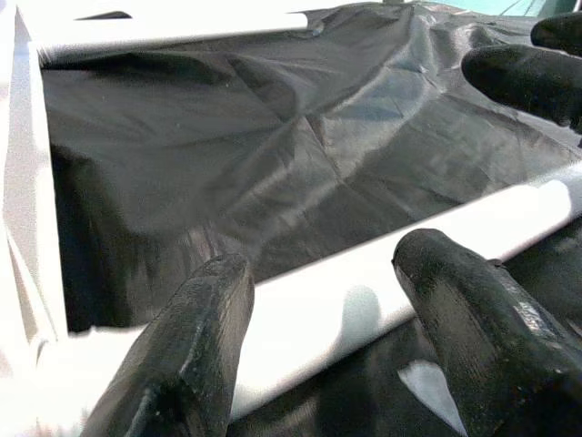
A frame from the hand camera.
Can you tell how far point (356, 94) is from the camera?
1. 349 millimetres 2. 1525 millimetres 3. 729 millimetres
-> 1.
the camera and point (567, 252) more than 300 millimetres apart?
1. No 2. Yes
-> 1.
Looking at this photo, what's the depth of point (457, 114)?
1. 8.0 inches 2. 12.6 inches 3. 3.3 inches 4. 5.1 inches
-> 2.
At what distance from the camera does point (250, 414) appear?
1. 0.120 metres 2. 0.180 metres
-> 1.
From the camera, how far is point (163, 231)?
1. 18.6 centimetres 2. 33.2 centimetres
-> 1.
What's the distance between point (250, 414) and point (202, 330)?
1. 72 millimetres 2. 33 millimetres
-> 1.
